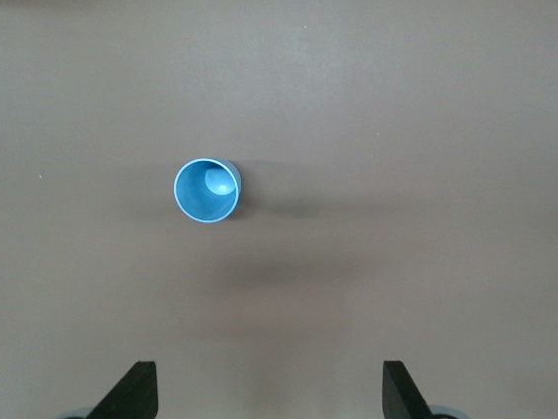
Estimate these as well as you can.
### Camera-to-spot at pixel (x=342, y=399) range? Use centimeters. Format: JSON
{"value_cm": 66.6}

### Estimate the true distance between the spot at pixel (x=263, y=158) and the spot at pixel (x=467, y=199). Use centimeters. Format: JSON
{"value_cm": 31.3}

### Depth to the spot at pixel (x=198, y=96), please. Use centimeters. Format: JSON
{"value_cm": 54.3}

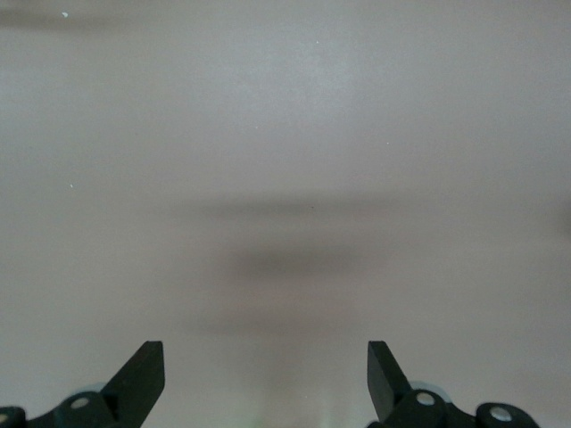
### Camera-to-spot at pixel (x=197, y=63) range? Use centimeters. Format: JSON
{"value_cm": 49.0}

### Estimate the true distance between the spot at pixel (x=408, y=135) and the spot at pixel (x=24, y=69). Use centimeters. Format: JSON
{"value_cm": 56.9}

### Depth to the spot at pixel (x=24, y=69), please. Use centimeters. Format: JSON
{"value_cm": 50.0}

